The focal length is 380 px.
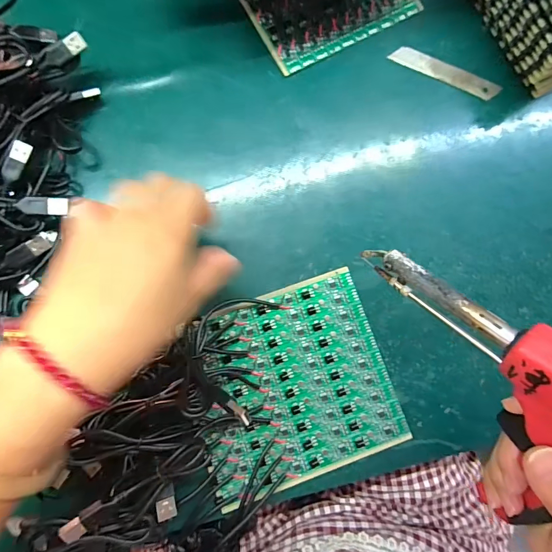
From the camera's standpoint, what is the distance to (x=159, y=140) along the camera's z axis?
32.0 centimetres

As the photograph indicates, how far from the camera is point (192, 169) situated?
12.55 inches

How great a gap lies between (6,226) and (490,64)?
42.7 centimetres

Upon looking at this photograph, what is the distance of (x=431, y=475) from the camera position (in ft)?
1.187

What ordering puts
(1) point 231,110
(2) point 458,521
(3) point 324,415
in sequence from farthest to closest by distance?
(2) point 458,521
(1) point 231,110
(3) point 324,415

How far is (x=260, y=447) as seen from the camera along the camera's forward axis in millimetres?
285

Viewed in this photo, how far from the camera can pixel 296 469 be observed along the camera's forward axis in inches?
11.20

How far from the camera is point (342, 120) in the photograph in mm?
325

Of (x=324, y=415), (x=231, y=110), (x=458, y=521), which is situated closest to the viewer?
(x=324, y=415)

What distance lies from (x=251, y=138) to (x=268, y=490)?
279 millimetres

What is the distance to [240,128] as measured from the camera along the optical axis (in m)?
0.321

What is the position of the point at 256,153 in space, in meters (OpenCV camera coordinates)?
(-0.017, -0.105, 0.320)

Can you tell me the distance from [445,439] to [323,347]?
120mm

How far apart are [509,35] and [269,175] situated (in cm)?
23.6

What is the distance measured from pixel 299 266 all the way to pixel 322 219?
4.5cm

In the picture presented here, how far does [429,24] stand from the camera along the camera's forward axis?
34.0 centimetres

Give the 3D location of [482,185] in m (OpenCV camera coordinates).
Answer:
(0.176, -0.077, 0.319)

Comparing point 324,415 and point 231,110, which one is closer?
point 324,415

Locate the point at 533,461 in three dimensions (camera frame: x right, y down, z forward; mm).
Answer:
(133, 96, 194)

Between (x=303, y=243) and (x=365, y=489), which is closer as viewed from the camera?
(x=303, y=243)

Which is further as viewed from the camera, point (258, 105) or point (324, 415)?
point (258, 105)

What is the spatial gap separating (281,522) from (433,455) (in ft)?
0.585

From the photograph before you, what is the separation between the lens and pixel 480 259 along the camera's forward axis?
0.320m
